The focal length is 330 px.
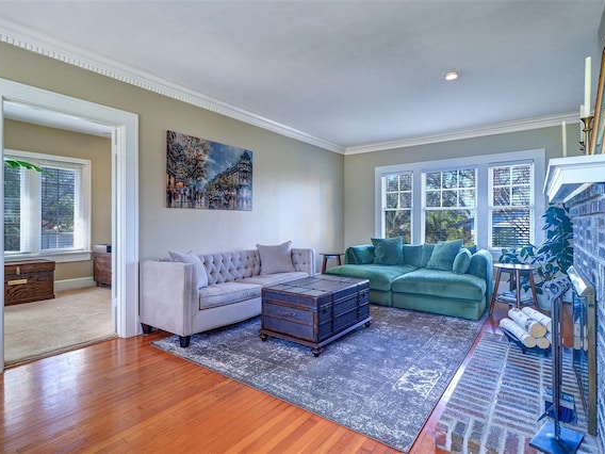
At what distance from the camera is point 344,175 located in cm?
697

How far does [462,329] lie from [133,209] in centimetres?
372

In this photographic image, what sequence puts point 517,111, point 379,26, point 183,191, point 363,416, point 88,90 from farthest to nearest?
point 517,111, point 183,191, point 88,90, point 379,26, point 363,416

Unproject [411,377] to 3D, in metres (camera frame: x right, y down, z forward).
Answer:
(0.81, 1.12, 2.48)

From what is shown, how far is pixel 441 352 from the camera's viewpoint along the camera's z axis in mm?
2972

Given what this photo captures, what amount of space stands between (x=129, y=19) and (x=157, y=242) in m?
2.11

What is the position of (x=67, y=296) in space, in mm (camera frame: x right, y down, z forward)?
(-3680, 1092, 5060)

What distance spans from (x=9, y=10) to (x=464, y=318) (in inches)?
203

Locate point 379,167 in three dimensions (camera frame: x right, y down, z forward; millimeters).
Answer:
(1503, -1155, 6472)

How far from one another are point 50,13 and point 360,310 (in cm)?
367

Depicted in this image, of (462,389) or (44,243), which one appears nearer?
(462,389)

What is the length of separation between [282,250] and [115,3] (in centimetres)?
327

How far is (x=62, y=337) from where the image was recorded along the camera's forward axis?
3261mm

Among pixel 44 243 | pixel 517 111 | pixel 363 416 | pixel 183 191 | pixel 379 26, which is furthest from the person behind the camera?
pixel 44 243

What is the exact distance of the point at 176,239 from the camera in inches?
150

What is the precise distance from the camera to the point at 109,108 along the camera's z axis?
3.16 metres

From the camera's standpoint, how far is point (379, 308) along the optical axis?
177 inches

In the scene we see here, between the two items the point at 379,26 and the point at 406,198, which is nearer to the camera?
the point at 379,26

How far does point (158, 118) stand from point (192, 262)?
64.9 inches

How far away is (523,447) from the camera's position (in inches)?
65.5

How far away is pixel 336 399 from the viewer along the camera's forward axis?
2.17 m

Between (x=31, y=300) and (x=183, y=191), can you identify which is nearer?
(x=183, y=191)

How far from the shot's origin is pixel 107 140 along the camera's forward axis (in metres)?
6.11
